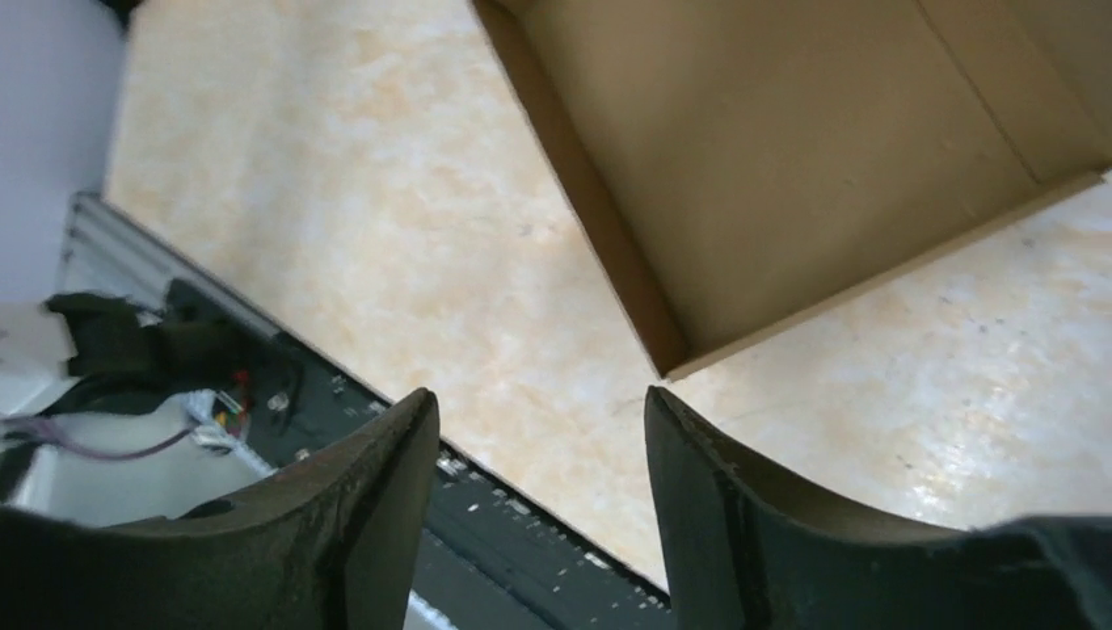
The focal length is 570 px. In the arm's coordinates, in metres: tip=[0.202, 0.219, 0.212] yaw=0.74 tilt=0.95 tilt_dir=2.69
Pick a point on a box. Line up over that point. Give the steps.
Box: pixel (786, 141)
Going straight down, the gripper lands at: (702, 351)
Gap right in the picture ~ 0.044 m
Gap up in the picture ~ 0.114 m
Picture right, in the arm's axes = (cos(yaw), sin(yaw)) = (cos(0.74), sin(0.74)) = (0.738, 0.674)
Picture up, in the arm's axes = (-sin(yaw), cos(yaw)) = (-0.674, 0.738)
Move = gap right * picture right + gap up * picture up = 0.044 * (0.738, 0.674) + 0.114 * (-0.674, 0.738) = (-0.044, 0.114) m
Target = tip + move = (0.202, 0.219) + (-0.044, 0.114) = (0.158, 0.333) m
Distance to move = sqrt((-0.044)**2 + 0.114**2) = 0.122 m
Lined up before the move (within 0.02 m)? 0.122 >= 0.02, so no
